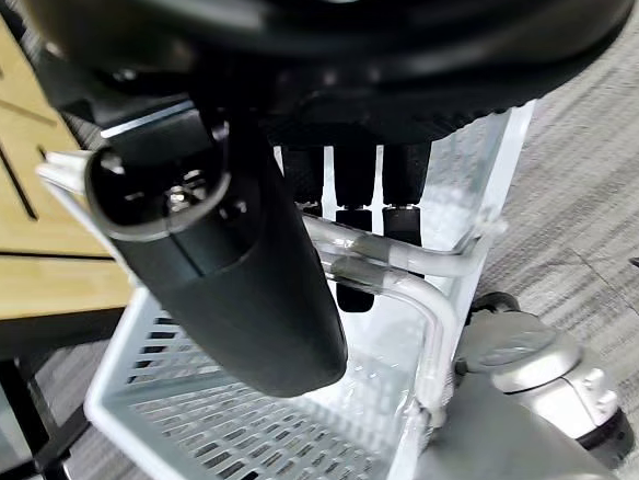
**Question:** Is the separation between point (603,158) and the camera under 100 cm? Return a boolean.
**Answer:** True

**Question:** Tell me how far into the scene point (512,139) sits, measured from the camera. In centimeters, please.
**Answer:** 20.3 cm.

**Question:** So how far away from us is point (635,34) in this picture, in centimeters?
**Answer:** 50.1 cm.

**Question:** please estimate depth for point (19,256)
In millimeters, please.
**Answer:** 492 mm.

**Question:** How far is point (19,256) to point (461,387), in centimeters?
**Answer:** 60.7 cm.

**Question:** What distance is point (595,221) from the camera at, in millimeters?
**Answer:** 503 mm.

